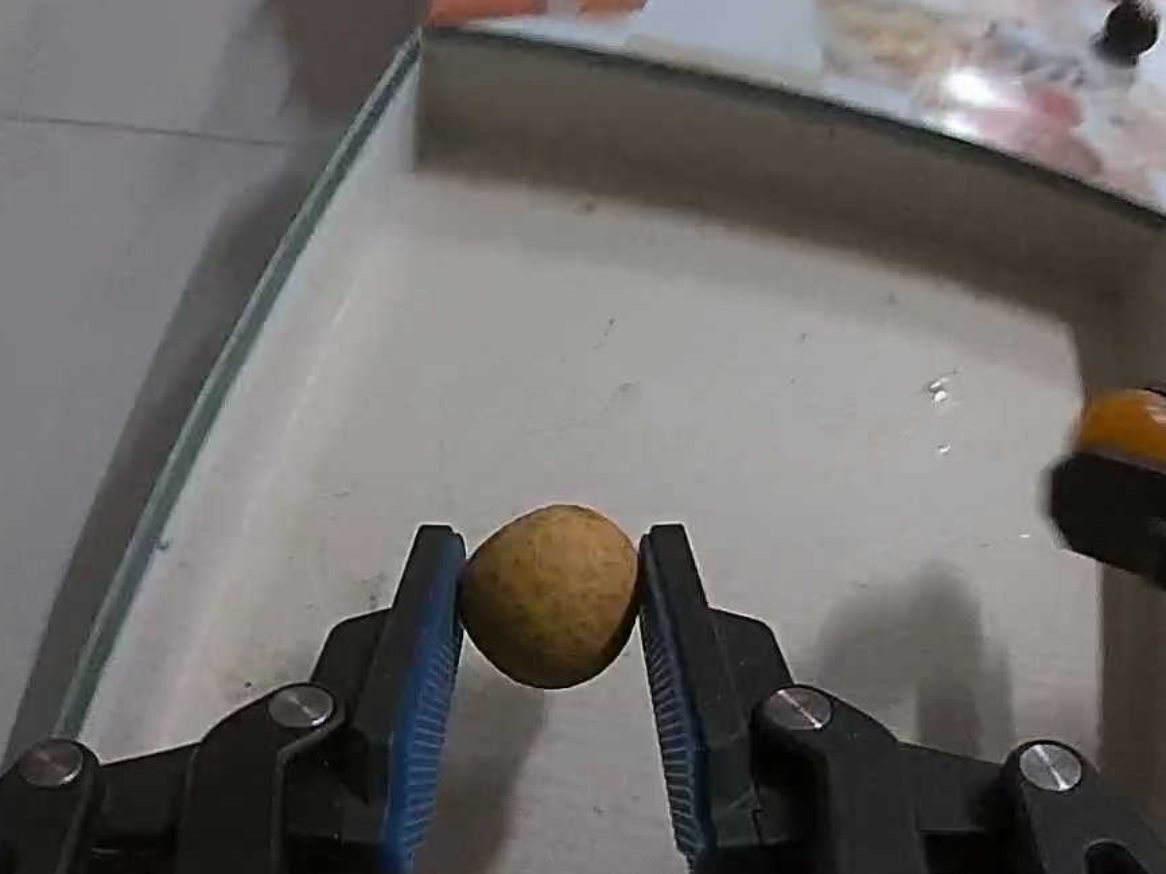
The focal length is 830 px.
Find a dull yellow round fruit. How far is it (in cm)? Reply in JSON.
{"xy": [547, 593], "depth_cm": 10.4}
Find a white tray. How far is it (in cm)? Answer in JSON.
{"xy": [816, 337], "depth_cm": 19.1}
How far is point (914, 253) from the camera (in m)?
0.208
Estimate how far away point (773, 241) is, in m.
0.206
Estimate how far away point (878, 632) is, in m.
0.151
